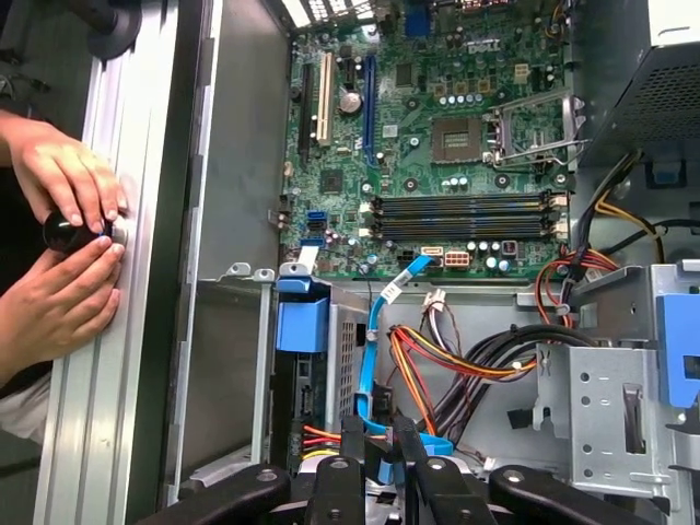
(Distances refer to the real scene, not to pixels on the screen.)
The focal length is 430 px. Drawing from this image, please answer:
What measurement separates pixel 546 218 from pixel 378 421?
0.205 m

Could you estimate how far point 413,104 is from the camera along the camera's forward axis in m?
0.392

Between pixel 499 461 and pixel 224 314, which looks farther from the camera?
pixel 499 461

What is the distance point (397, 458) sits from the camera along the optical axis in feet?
0.443

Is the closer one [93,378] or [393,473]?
[393,473]

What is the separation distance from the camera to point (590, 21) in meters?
0.316

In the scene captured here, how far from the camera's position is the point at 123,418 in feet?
1.464

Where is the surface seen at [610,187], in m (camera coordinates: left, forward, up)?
(-0.196, 0.322, 0.061)

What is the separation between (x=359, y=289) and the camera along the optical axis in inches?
15.16

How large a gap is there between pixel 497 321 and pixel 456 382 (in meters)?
0.079

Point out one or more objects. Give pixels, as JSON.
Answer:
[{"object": "thin blue cable", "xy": [372, 329]}]

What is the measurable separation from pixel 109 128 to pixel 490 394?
1.660 ft

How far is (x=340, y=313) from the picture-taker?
0.847ft

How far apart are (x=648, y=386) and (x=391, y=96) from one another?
31.4 cm

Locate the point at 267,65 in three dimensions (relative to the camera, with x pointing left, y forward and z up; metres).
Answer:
(0.076, 0.393, 0.186)

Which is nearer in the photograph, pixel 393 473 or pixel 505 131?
pixel 393 473

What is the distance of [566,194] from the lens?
335 millimetres

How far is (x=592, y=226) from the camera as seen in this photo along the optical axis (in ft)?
1.136
